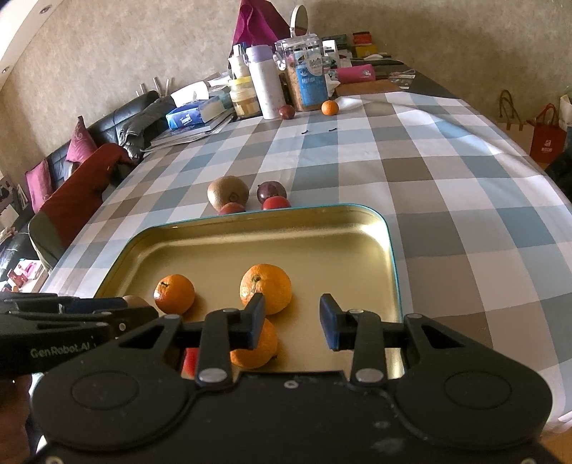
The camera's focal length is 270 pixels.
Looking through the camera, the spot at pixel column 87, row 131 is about 1668 millimeters away.
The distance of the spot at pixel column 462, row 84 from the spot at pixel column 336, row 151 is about 1668 millimeters.
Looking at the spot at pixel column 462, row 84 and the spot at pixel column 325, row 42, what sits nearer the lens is the spot at pixel column 325, row 42.
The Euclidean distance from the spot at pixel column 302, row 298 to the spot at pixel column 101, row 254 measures 360 millimeters.
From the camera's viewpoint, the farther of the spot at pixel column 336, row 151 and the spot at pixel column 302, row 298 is the spot at pixel column 336, row 151.
